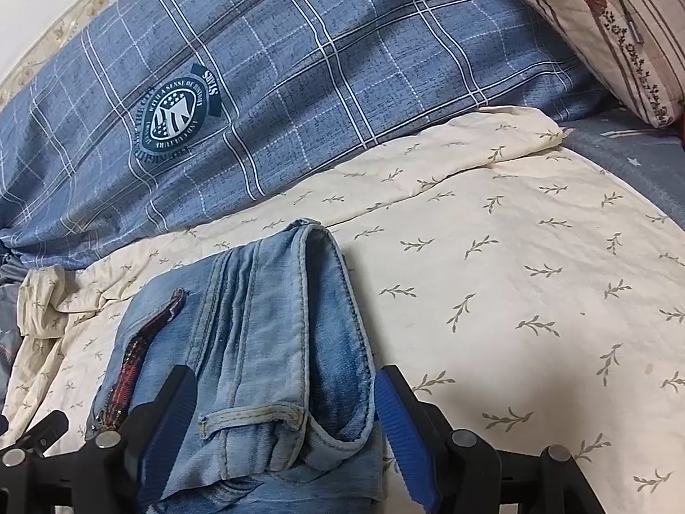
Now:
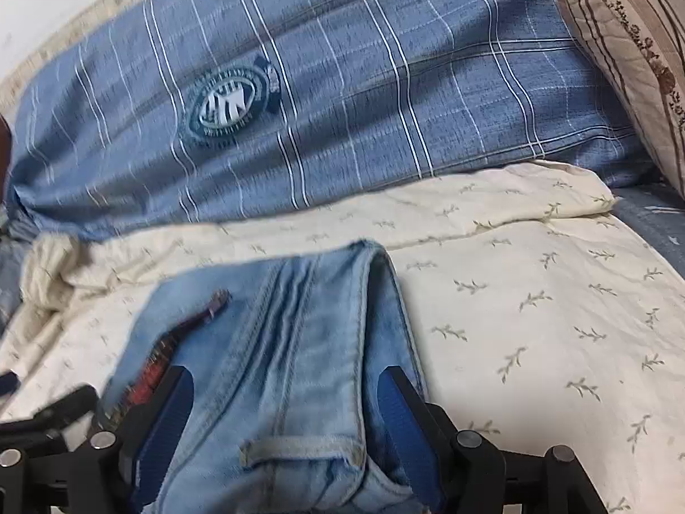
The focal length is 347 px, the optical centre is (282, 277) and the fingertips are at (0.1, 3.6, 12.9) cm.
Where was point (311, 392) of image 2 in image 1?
[262, 366]
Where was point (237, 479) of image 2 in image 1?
[199, 451]
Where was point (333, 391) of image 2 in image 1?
[283, 363]
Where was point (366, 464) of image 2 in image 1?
[307, 423]
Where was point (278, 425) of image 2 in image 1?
[230, 399]
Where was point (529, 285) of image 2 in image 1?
[475, 232]
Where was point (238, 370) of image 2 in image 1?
[198, 358]
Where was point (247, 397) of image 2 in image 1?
[207, 380]
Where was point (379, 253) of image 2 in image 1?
[315, 229]
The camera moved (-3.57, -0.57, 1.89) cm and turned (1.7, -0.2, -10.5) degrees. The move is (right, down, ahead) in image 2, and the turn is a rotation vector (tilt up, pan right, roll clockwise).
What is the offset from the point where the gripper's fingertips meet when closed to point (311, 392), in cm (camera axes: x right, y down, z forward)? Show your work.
Match in image 1: (262, 366)
Lens distortion: small
With the camera's turn undone = (262, 366) rotated by (-1.7, 0.2, 10.5) degrees = (246, 372)
Parallax in x = 246 - 311 = -65 px
Pixels from centre = 246 - 282 = -36 px
Depth = (focal length * move right - pixels from centre * move ahead) / parallax = (347 * (-3.57) - (-36) * 1.89) / (-65) = (-1238.79 - (-68.04)) / (-65) = -1170.75 / (-65) = 18.0 cm
Right of the camera ≈ 1.5 cm
Down from the camera ≈ 6.2 cm
From the fingertips = (right, down, depth) - fingertips = (1.5, 6.2, 18.0) - (0.1, 3.6, 12.9) = (1.4, 2.6, 5.1) cm
Would the fingertips close on that exact spot? no
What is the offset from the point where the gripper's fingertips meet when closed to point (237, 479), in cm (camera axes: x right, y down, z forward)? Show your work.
Match in image 1: (199, 451)
Lens distortion: too large to triangulate
Estimated depth ≈ 12.7 cm
Right of the camera ≈ -1.9 cm
Down from the camera ≈ 8.5 cm
From the fingertips = (right, down, depth) - fingertips = (-1.9, 8.5, 12.7) - (0.1, 3.6, 12.9) = (-2.0, 4.9, -0.2) cm
Would the fingertips close on that exact spot? no
